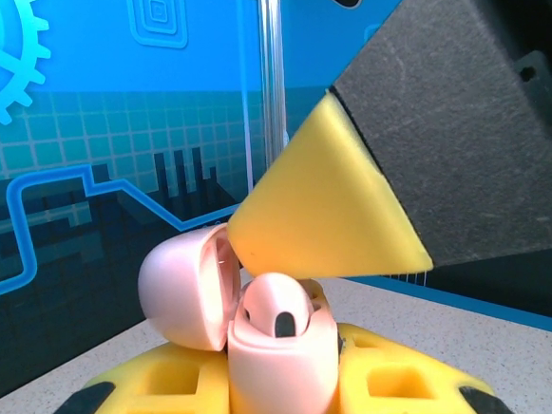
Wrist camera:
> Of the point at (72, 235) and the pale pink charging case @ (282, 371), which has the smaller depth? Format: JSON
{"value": "pale pink charging case @ (282, 371)"}
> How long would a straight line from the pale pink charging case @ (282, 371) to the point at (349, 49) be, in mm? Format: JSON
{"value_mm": 778}
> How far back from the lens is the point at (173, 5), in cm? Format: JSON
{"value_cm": 65.3}
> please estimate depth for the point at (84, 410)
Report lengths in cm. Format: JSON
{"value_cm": 5.4}
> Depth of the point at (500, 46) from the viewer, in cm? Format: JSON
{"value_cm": 6.2}
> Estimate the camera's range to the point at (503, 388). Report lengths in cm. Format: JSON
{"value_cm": 47.1}
